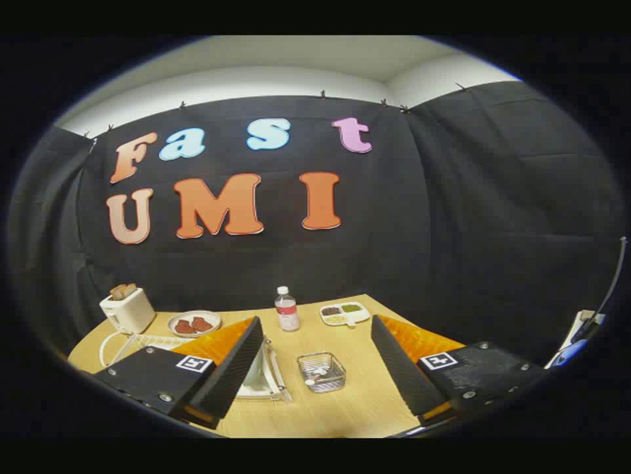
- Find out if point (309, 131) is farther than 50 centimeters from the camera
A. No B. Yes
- B
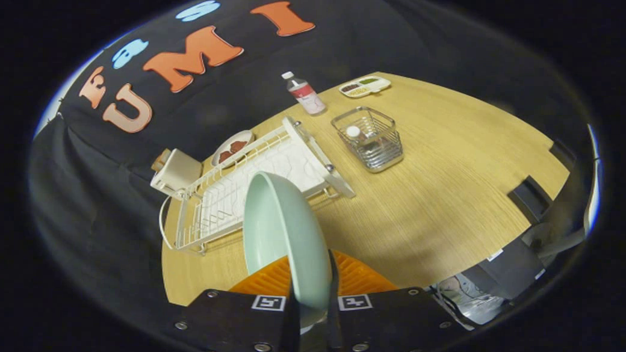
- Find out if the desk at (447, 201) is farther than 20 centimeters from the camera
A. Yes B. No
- A
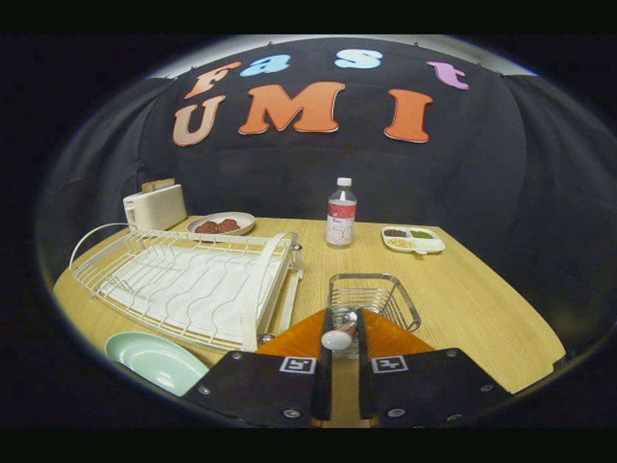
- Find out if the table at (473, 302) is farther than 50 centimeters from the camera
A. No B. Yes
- A
